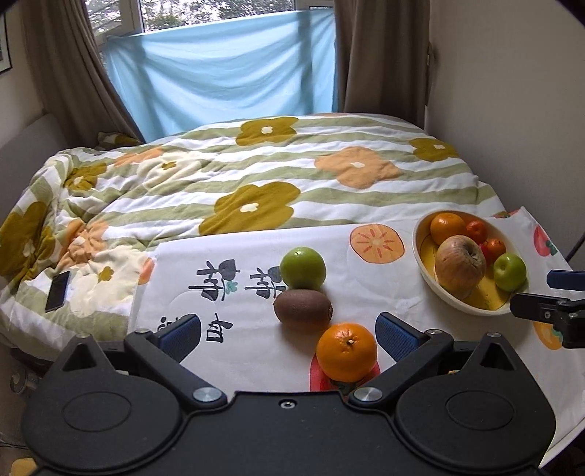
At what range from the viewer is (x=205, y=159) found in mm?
1001

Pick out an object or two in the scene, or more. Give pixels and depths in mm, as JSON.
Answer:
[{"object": "loose orange", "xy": [346, 350], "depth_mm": 237}, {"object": "pale blue sheet", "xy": [227, 70], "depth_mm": 1246}, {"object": "brown kiwi", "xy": [302, 306], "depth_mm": 291}, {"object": "dark phone", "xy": [57, 291], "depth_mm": 581}, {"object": "green apple", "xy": [302, 267], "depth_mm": 317}, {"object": "flower-patterned quilt", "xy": [256, 176], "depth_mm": 872}]

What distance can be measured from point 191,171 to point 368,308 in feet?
2.84

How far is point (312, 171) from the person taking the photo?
0.87 m

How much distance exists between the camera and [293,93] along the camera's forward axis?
1.40m

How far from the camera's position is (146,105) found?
129.3 centimetres

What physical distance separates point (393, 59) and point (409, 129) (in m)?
0.45

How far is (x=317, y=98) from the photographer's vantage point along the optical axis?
144.1 cm

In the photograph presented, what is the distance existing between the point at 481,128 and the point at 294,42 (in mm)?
1066

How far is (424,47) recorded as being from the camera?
99.2 centimetres

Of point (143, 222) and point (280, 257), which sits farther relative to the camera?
point (143, 222)

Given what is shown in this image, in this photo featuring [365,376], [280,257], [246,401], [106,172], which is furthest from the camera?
[106,172]

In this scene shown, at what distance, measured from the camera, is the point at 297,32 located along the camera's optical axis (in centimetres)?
113.1

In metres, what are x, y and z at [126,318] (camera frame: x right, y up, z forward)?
(-0.362, -0.143, 0.525)

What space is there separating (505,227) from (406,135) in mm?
837

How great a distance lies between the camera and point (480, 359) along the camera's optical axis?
0.226 ft

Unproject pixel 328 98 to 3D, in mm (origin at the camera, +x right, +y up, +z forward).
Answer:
(247, 941, 1447)

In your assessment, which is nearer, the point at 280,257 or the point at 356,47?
the point at 280,257
